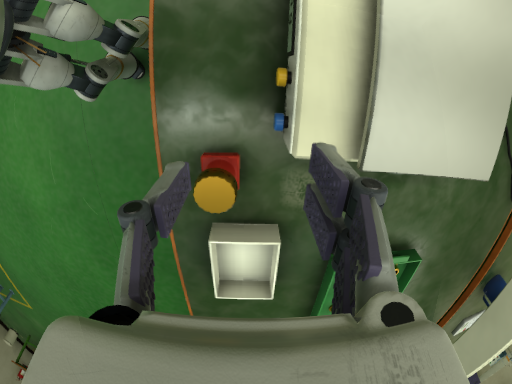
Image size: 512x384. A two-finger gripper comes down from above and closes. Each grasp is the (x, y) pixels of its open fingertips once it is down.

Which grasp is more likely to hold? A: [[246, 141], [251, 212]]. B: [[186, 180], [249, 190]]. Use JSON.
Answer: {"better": "B", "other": "slips"}

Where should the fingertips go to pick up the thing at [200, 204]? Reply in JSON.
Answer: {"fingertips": [[189, 172], [247, 188]]}

